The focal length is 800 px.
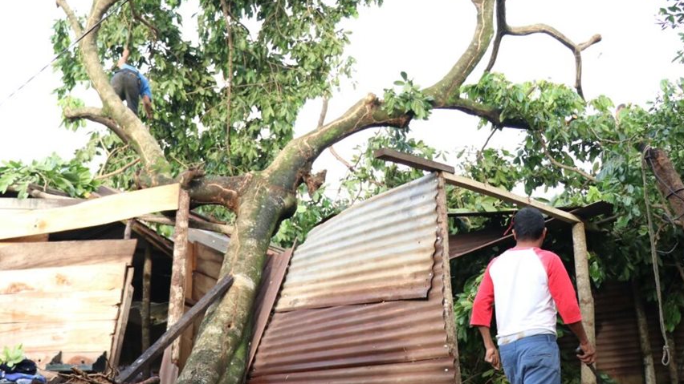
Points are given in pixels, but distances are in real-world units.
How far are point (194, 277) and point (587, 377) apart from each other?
4461mm

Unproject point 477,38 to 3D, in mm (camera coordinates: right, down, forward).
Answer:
(1856, -2124, 11153)

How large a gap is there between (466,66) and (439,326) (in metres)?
5.46

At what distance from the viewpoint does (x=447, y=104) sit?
10.8 m

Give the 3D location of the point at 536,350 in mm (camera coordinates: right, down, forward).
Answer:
(1149, 941, 4840)

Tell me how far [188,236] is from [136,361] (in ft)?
8.24

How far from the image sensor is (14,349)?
27.0 feet

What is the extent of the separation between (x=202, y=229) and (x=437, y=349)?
4.90 m

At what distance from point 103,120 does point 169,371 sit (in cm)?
420

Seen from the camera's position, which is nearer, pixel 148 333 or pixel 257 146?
pixel 148 333

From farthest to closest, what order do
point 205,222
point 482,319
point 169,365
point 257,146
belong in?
point 257,146
point 205,222
point 169,365
point 482,319

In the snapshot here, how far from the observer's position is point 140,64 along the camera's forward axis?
13.6m

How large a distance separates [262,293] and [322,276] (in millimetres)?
1036

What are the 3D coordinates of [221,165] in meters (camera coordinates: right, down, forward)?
(-2.03, -0.45, 13.45)

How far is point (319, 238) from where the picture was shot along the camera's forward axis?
27.9ft

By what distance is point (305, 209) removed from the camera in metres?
12.4

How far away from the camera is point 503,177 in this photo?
11895 millimetres

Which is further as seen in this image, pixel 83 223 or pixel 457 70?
pixel 457 70

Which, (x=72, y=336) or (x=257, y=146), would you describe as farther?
(x=257, y=146)

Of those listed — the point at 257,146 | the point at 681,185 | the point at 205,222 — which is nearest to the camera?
the point at 681,185

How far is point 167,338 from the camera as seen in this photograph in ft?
23.9

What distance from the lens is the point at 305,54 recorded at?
13.4m

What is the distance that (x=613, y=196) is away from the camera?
357 inches
